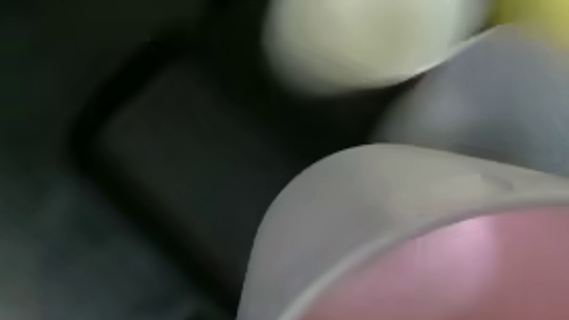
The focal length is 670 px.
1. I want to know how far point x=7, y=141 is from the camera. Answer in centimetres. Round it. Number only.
33
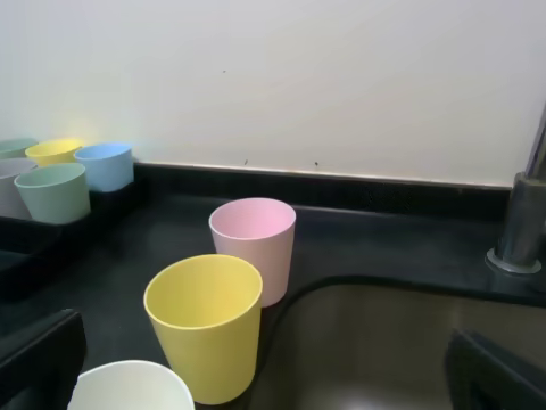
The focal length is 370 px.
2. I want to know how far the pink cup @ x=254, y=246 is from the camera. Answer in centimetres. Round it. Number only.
31
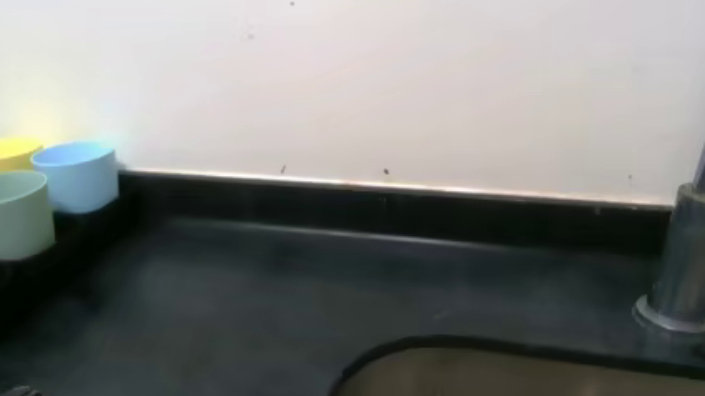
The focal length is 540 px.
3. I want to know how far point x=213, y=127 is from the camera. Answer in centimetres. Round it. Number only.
54
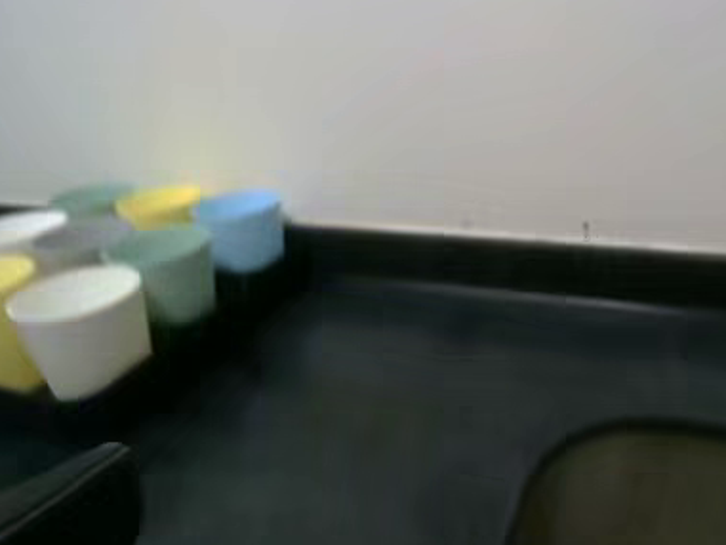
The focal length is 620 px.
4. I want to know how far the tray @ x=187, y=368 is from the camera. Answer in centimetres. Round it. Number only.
47
